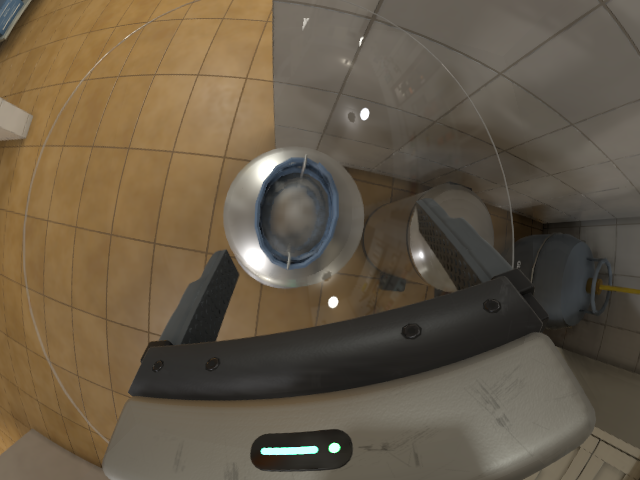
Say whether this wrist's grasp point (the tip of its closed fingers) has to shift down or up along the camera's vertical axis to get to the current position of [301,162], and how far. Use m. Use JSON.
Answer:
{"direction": "up", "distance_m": 0.085}

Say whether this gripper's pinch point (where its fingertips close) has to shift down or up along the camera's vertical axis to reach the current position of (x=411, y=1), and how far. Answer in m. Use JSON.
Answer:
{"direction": "up", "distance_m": 0.266}

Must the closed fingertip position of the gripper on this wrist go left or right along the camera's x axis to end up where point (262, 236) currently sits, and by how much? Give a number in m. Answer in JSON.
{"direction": "left", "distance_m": 0.063}

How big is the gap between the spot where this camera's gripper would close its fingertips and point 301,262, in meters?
0.16

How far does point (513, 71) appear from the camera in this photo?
0.26m

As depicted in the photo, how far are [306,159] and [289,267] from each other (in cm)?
11.5

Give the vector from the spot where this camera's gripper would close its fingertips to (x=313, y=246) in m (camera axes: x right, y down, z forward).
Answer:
(-0.009, 0.008, 0.173)

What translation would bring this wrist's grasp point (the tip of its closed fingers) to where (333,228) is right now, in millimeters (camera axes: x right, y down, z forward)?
(13, -12, 132)

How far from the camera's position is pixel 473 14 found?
197 millimetres

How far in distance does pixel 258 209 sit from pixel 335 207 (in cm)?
8.1

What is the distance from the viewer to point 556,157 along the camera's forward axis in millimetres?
439

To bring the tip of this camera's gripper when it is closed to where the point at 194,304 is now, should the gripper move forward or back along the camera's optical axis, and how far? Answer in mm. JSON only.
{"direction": "back", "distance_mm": 41}

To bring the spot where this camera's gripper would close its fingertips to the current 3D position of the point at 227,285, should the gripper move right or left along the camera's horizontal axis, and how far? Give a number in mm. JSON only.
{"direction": "left", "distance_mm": 53}

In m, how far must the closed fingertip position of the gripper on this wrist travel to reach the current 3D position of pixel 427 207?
0.06

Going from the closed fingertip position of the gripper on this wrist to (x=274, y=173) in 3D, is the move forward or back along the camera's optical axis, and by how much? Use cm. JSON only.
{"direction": "forward", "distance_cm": 13.0}

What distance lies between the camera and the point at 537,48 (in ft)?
0.66

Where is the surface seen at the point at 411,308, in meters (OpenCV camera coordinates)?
(0.022, 0.017, 0.062)

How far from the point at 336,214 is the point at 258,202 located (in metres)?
0.08

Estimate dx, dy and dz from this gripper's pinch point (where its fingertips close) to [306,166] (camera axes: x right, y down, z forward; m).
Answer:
(-0.017, -0.086, 0.156)

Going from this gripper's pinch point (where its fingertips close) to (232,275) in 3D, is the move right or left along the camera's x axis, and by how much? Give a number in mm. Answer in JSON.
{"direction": "left", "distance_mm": 52}
